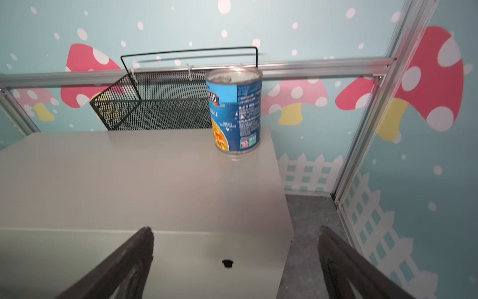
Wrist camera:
> Determine whether the dark blue can is wider than 18 centimeters. Return a boolean.
False
